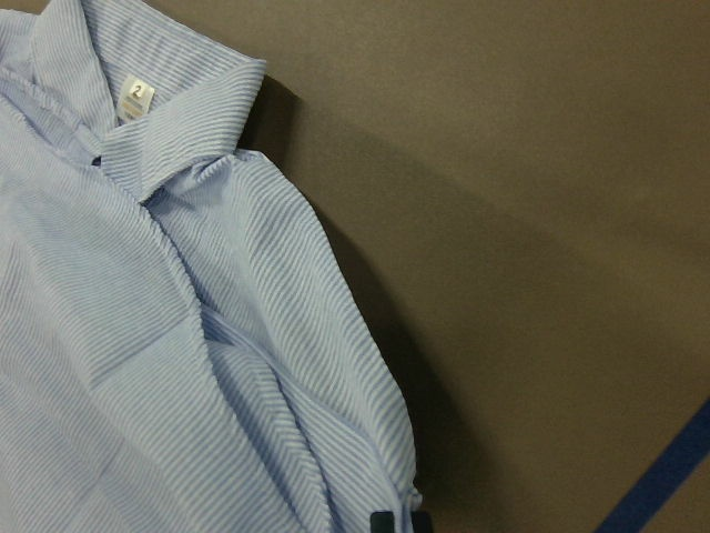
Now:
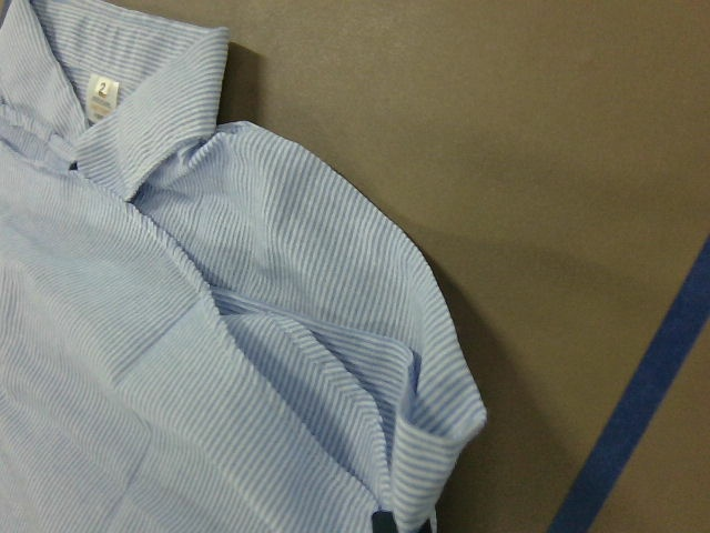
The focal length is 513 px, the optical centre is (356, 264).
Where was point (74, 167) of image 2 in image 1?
[98, 161]
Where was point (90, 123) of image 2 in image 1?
[119, 121]
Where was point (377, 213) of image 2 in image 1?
moved
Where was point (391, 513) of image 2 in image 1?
out of view
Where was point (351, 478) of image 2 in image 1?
out of view
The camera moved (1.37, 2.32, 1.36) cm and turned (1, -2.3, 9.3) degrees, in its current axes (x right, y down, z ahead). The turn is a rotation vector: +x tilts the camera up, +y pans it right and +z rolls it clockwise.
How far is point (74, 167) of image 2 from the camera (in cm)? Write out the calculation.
In image 1: (98, 161)
Lens distortion: small
With the camera's turn undone = (98, 161) rotated by (-1, 2.3, -9.3) degrees = (112, 213)
Parallax in y = 213 - 167 = 46 px
Pixels from centre = 213 - 264 = -51 px
Depth = (focal length * move down - pixels from centre * move ahead) / parallax = (513 * 2.32 - (-51) * 1.36) / 46 = (1190.16 - (-69.36)) / 46 = 1259.52 / 46 = 27.4 cm
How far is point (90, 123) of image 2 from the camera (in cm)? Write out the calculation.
In image 1: (119, 121)
Lens distortion: small
With the camera's turn undone = (119, 121) rotated by (-1, 2.3, -9.3) degrees = (126, 171)
Parallax in y = 171 - 123 = 48 px
Pixels from centre = 171 - 264 = -93 px
Depth = (focal length * move down - pixels from centre * move ahead) / parallax = (513 * 2.32 - (-93) * 1.36) / 48 = (1190.16 - (-126.48)) / 48 = 1316.64 / 48 = 27.4 cm
